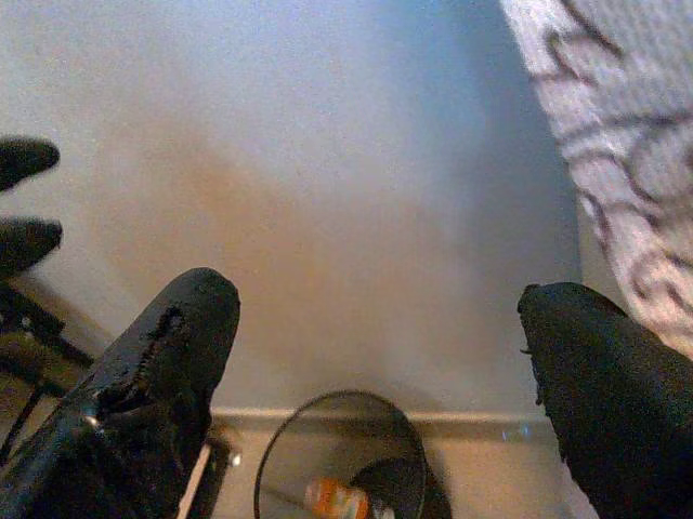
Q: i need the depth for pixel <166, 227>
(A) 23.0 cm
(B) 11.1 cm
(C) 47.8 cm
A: (C) 47.8 cm
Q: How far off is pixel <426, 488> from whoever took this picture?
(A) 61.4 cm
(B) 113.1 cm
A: (A) 61.4 cm
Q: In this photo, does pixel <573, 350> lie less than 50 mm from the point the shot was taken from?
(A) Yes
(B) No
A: (B) No
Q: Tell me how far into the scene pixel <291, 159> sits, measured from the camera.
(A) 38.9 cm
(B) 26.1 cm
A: (A) 38.9 cm
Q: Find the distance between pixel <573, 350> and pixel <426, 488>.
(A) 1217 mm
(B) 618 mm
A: (B) 618 mm
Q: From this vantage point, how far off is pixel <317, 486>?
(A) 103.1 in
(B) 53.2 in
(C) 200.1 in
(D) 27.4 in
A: (D) 27.4 in
